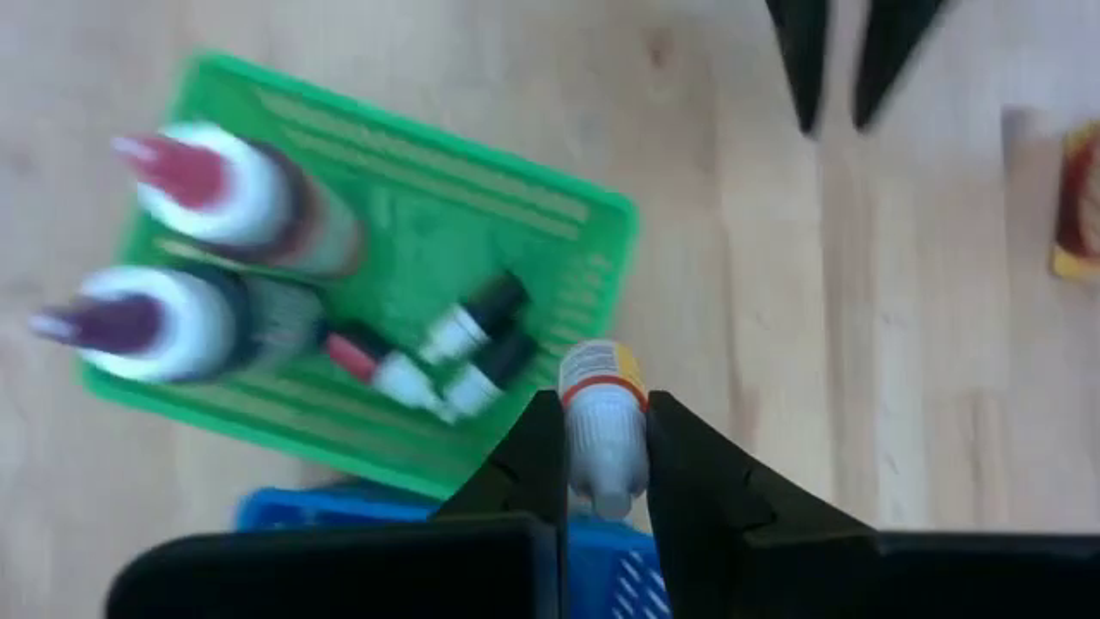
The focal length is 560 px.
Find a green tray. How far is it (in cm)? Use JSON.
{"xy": [568, 224], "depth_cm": 21.2}
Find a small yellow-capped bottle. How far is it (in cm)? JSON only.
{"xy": [600, 413], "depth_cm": 9.4}
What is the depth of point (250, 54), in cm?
22.6
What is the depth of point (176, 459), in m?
0.222
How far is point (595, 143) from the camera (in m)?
0.241
